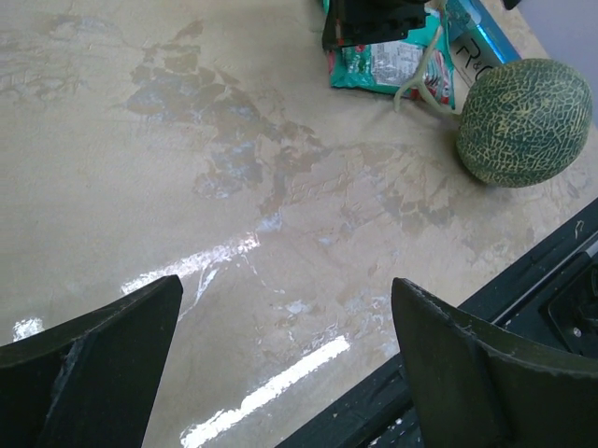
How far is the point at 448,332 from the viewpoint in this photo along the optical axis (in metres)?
0.092

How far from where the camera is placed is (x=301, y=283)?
28.3cm

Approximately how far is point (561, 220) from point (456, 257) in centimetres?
19.0

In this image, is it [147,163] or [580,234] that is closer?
[147,163]

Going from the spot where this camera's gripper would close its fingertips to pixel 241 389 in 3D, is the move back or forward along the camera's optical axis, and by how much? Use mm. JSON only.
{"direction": "forward", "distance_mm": 94}

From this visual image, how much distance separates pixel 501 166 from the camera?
0.339m

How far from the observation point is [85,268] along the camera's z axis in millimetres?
230

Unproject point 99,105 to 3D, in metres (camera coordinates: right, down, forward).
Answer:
(-0.152, -0.091, 0.268)

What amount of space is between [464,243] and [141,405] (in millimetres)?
332

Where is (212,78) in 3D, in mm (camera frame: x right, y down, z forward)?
(-80, -128, 313)

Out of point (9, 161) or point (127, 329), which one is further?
point (9, 161)

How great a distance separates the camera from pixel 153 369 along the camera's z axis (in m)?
0.121

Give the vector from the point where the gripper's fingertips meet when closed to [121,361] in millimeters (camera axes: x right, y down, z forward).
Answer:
(-42, 13, -49)

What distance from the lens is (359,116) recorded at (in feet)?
1.197

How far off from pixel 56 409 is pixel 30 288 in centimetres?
18.2

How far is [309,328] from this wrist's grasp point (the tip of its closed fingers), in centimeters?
13.7

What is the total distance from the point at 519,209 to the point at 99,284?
42.5cm

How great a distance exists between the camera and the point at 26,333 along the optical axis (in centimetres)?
20.8

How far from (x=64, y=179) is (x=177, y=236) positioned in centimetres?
8.2

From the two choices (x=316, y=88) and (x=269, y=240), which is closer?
(x=269, y=240)

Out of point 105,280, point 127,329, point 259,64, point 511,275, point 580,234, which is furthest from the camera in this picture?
point 580,234

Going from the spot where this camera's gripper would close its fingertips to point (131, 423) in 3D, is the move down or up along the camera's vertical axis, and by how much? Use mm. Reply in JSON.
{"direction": "down", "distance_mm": 33}

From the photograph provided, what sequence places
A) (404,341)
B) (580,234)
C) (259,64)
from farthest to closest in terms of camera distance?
(580,234) > (259,64) > (404,341)

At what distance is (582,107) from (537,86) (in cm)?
3.9

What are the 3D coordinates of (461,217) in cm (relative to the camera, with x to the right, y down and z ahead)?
(16.1, -0.9, 37.4)

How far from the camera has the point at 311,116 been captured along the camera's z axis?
13.42 inches

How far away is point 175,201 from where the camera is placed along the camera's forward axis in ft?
0.873
